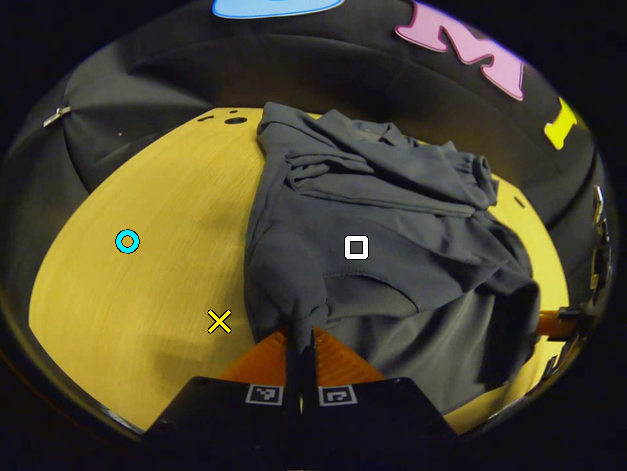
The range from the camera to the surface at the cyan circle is 165 mm.
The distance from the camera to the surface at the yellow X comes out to 135 mm.
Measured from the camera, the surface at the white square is 189 mm away.
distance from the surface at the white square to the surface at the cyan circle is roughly 247 mm
